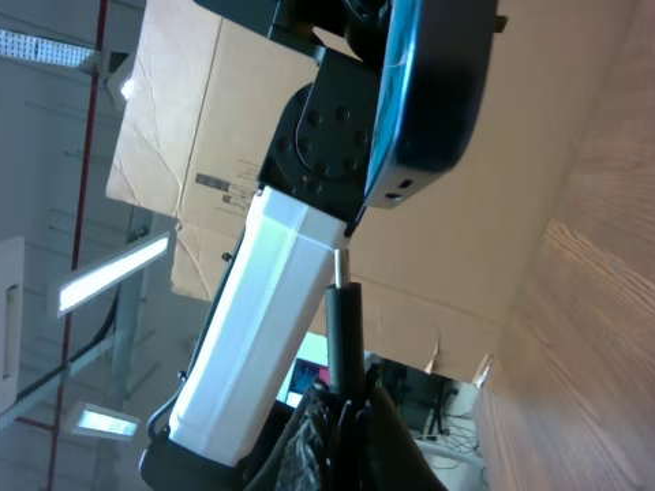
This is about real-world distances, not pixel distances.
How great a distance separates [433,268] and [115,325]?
362.7 centimetres

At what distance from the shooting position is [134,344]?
4119 millimetres

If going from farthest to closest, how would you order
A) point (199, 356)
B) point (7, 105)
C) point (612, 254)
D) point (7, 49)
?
point (7, 105) > point (7, 49) > point (612, 254) > point (199, 356)

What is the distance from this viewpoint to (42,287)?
332.0 centimetres

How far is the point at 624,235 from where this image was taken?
21.06 inches

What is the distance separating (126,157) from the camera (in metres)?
0.877

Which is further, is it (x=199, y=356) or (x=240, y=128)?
(x=240, y=128)

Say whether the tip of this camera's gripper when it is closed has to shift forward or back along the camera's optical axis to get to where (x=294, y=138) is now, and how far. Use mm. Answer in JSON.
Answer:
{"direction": "forward", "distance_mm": 125}

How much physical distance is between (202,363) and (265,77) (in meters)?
0.649

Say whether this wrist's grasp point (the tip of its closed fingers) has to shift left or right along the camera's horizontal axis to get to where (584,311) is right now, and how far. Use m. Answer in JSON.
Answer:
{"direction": "right", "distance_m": 0.339}

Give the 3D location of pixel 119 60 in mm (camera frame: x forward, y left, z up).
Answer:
(2628, 1197, 1069)

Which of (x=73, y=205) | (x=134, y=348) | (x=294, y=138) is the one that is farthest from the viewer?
(x=134, y=348)

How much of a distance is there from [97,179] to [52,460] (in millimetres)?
2395

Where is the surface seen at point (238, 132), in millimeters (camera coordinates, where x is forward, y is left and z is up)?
(832, 164, 208)

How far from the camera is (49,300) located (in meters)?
2.682

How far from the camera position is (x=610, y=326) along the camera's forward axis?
19.93 inches

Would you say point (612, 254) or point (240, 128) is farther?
point (240, 128)

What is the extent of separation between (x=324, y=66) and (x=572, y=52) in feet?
2.418

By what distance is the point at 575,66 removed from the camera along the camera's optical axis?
2.451 feet

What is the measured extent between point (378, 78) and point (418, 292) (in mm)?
736

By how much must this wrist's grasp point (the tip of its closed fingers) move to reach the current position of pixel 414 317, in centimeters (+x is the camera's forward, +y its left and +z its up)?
(82.0, -17.5, -11.5)

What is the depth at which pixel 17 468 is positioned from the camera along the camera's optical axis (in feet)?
11.524

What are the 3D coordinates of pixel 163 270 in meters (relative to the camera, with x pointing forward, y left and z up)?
(3.891, 1.397, -0.216)

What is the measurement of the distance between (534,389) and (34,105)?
327.5cm

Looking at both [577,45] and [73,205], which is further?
[73,205]

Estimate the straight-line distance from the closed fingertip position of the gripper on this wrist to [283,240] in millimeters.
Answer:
153

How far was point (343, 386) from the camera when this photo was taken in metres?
0.084
